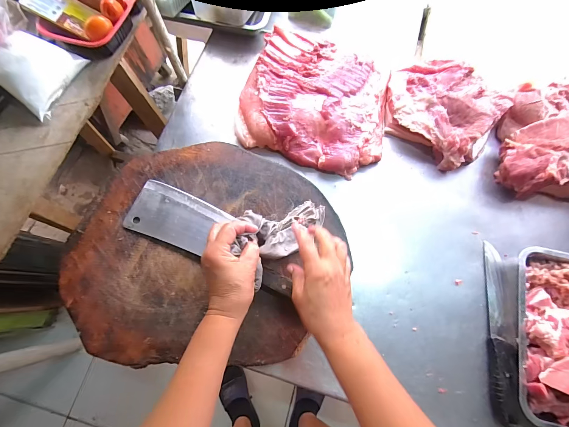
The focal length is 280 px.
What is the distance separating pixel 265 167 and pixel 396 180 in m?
0.305

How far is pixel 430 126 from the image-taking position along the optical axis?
605 mm

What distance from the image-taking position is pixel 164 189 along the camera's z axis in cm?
49.8

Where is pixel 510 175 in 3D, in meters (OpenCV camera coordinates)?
(0.472, -0.080, 0.586)

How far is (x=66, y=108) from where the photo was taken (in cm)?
49.3

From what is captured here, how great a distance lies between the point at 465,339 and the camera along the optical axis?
53.0 centimetres

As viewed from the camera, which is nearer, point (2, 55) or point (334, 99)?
point (2, 55)

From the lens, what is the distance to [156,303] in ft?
1.463

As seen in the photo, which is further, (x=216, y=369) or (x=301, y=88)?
(x=301, y=88)

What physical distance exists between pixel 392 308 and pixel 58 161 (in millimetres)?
655

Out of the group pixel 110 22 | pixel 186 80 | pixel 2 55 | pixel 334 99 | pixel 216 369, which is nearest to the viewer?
pixel 216 369

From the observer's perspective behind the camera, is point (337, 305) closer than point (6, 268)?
Yes

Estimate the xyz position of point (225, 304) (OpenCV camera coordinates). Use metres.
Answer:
(-0.071, 0.110, 0.338)

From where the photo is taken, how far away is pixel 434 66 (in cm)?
64.0

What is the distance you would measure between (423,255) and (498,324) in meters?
0.183

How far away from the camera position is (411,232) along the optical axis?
585mm

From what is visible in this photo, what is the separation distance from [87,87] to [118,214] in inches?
9.43

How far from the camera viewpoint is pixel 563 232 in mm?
603

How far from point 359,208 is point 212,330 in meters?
0.407

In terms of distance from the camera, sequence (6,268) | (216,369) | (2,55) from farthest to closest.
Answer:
(6,268), (2,55), (216,369)

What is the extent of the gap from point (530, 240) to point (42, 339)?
175.6cm

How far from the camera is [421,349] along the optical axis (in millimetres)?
527

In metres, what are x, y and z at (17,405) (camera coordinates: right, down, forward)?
(-1.041, 0.747, 1.093)
